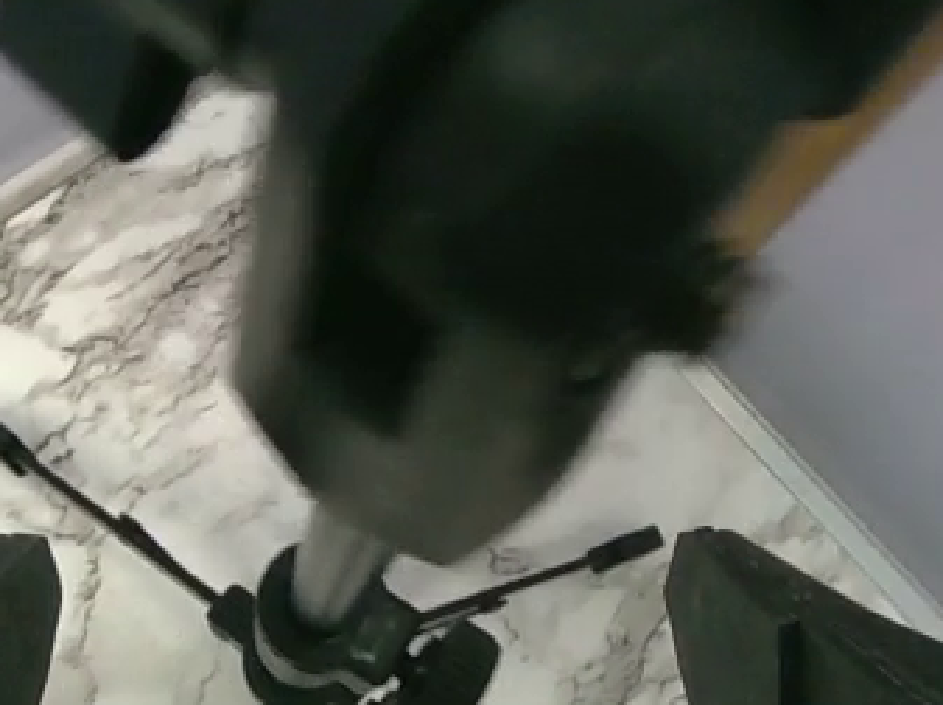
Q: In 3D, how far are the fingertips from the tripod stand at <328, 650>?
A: The tripod stand at <328, 650> is 0.016 meters away.
